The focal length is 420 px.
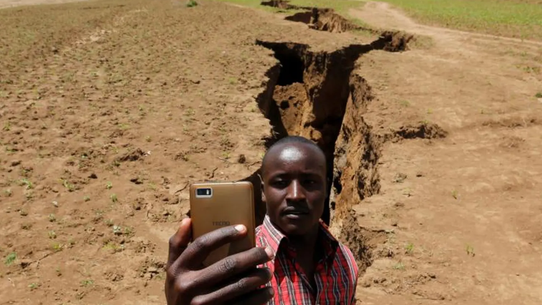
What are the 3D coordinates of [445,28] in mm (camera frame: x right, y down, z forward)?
(9052, -6420, 22396)

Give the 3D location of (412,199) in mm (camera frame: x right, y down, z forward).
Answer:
(2031, 684, 6057)

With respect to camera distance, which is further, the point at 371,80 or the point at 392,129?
the point at 371,80

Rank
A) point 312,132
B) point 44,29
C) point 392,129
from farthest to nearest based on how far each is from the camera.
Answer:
point 44,29
point 312,132
point 392,129

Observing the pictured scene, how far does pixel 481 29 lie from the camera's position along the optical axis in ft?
70.4

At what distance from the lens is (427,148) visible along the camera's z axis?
784 centimetres

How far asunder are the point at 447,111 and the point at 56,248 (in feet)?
26.6

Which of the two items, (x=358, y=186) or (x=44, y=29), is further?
(x=44, y=29)

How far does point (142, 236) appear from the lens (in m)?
5.28

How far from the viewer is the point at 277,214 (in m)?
1.83

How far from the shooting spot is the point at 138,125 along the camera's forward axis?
8540 mm

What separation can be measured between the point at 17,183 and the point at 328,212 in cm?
883

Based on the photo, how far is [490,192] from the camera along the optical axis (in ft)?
20.8

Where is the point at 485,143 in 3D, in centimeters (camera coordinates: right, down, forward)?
(404, -16, 801)

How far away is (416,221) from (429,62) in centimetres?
1006

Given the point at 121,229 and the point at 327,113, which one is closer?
the point at 121,229

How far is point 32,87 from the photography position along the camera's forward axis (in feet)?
35.6

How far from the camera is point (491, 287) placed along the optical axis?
175 inches

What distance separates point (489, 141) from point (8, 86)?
11400 millimetres

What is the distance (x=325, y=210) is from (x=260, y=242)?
39.3ft

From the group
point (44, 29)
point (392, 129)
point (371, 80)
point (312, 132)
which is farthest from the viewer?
point (44, 29)

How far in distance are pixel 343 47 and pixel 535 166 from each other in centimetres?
925

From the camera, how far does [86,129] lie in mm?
8252
